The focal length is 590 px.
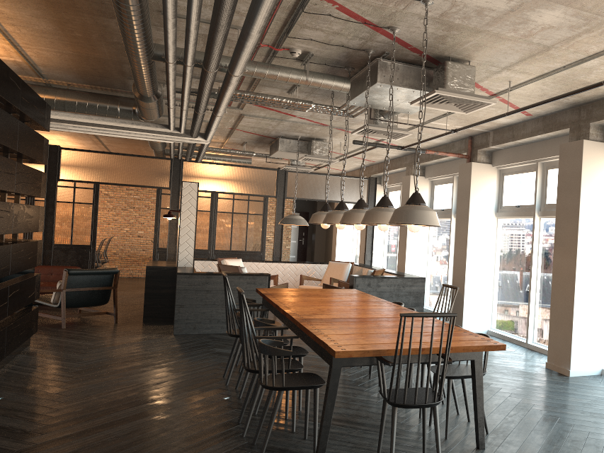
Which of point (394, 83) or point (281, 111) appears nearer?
point (394, 83)

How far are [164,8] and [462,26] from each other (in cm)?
202

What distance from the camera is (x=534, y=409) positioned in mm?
4836

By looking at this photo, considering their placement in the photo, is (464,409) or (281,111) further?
(281,111)

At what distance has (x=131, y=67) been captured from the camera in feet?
19.3

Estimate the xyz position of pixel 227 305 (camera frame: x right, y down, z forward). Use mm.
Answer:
(-650, 742, 5958)

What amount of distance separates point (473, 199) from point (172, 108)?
431 cm

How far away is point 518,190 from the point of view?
8360 millimetres

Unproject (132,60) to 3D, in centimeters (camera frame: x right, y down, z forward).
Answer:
(-132, -136, 551)

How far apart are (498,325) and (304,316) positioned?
15.9ft

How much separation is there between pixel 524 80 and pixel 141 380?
4630 millimetres

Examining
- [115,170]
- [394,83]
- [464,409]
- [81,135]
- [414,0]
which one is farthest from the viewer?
[81,135]

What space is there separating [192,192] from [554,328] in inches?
231

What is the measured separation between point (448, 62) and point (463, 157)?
4.00m

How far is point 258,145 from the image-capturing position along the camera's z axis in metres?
12.5

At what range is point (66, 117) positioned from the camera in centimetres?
863

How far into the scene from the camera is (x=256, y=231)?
14.1m

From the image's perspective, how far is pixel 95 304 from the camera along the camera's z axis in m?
9.52

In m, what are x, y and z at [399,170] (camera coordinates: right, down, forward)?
(2.03, -1.22, 12.66)

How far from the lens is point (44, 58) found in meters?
7.16

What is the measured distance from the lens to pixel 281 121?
9.43 m

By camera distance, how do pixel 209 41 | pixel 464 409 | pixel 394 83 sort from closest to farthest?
1. pixel 209 41
2. pixel 464 409
3. pixel 394 83

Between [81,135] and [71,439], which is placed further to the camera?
[81,135]
